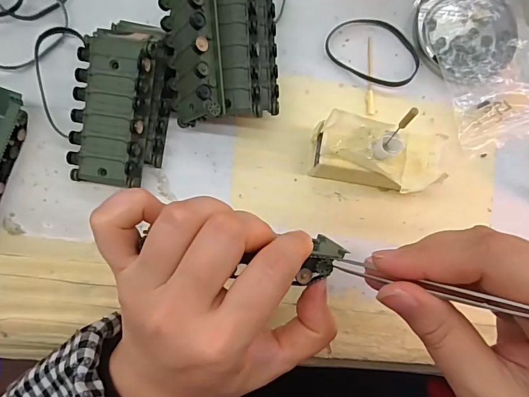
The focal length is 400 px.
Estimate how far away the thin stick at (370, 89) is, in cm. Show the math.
Edge pixels: (367, 38), (371, 116)
Physical size ≈ 5.8 cm
Size in the image = sqrt((371 - 367)^2 + (116 - 38)^2) = 78 px
Distance = focal length * physical size / size in the image = 400 * 5.8 / 78 = 29.7 cm
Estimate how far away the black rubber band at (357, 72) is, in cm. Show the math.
Edge pixels: (330, 30), (416, 73)
Physical size ≈ 7.1 cm
Size in the image = sqrt((416 - 330)^2 + (73 - 30)^2) = 96 px
Distance = focal length * physical size / size in the image = 400 * 7.1 / 96 = 29.6 cm
